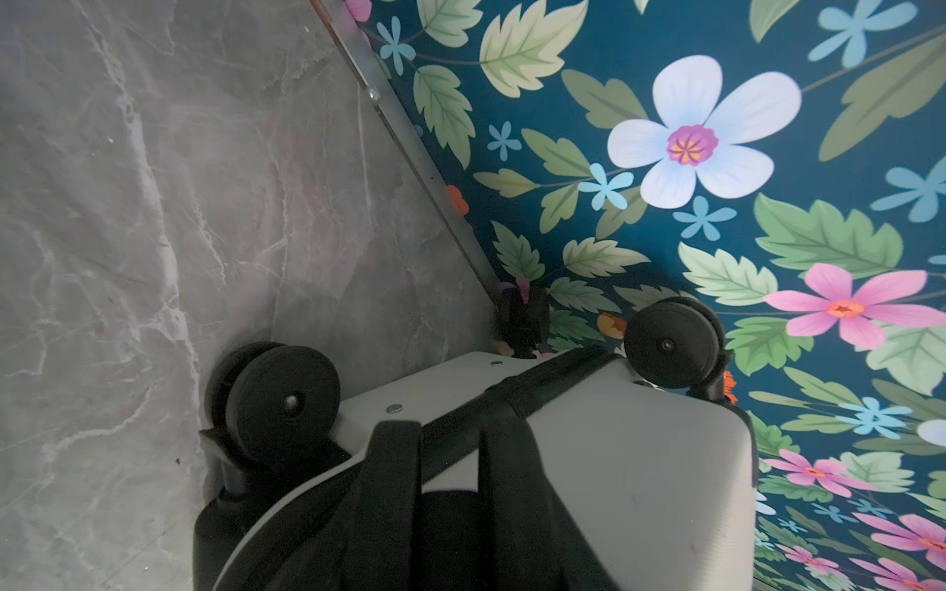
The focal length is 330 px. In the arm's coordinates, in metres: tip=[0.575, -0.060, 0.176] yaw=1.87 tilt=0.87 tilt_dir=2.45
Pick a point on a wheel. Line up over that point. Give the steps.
Wheel: at (284, 402)
Where the gripper would land: (291, 393)
Offset right in the image ≈ -0.003 m
Offset up in the image ≈ -0.003 m
Image right, in the arm's axes = (cos(yaw), sin(yaw)) = (cos(1.87), sin(1.87)) = (-0.295, 0.956)
Image up, in the arm's axes = (-sin(yaw), cos(yaw)) = (-0.956, -0.295)
Move = offset right · image right + offset up · image up = -0.003 · (-0.295, 0.956) + (-0.003) · (-0.956, -0.295) = (0.004, -0.002) m
Goal = tip + move = (0.575, -0.060) + (0.004, -0.002) = (0.579, -0.062) m
Distance to move = √(0.004² + (-0.002)²) = 0.004 m
Lined up before moving (within 0.02 m)? 0.004 < 0.02, so yes
